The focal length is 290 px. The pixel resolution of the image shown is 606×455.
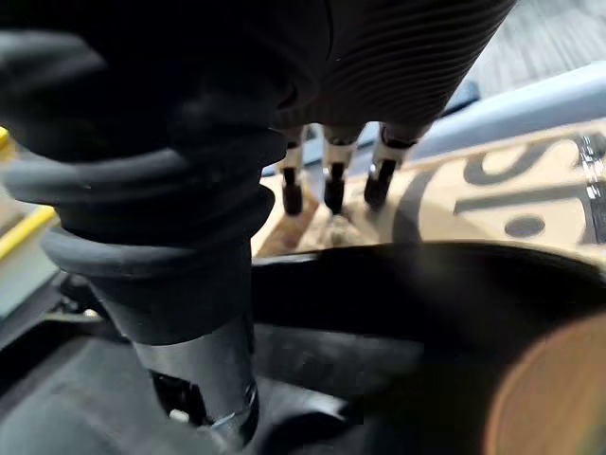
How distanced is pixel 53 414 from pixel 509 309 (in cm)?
24.2

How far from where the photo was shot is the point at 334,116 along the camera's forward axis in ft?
0.301

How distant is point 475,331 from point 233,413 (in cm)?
8.0

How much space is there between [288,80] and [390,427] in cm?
10.8

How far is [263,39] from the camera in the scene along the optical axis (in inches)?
1.96

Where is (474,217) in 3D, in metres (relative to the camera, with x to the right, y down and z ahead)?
(0.074, -0.009, 0.117)

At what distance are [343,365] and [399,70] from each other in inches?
4.20

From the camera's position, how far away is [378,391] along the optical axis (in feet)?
0.344

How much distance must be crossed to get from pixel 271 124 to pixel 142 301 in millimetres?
49

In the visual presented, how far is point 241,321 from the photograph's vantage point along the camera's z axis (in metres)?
0.079

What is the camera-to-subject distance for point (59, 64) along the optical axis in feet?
0.130

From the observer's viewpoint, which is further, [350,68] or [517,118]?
[517,118]

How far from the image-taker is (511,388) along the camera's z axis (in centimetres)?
7.9

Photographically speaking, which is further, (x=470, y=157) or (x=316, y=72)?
(x=470, y=157)

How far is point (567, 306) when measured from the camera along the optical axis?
0.076 m

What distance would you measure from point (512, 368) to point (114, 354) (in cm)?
19.9

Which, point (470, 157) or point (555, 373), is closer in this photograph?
point (555, 373)

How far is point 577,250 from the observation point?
83 mm

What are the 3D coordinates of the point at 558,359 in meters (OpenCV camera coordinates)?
(0.068, 0.031, 0.073)

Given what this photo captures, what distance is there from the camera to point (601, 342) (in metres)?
0.066

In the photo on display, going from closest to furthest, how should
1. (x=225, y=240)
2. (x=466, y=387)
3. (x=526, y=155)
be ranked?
(x=225, y=240)
(x=466, y=387)
(x=526, y=155)

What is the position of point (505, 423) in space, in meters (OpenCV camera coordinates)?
(0.059, 0.052, 0.080)

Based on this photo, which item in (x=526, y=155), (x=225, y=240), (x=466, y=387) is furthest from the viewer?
(x=526, y=155)
